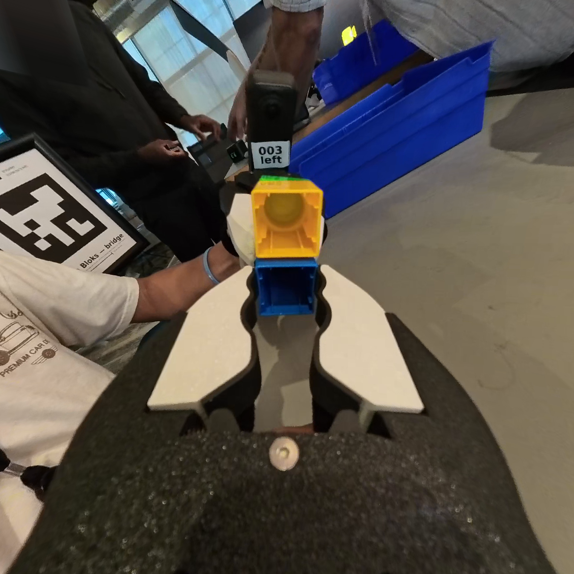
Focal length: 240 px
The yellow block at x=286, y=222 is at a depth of 12 centimeters.
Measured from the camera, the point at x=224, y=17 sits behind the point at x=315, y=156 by 320 centimeters.
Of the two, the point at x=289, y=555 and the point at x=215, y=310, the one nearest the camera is the point at x=289, y=555.
